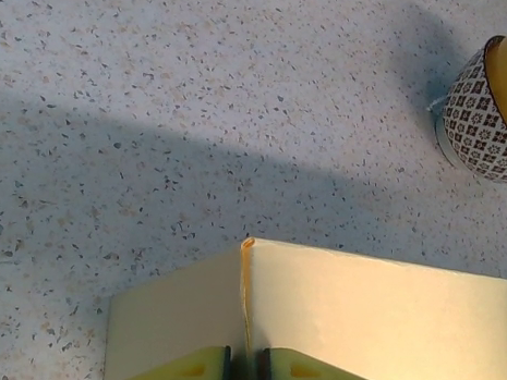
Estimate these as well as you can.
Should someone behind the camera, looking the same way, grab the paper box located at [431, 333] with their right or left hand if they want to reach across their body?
left
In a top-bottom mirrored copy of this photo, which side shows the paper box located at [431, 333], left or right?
right
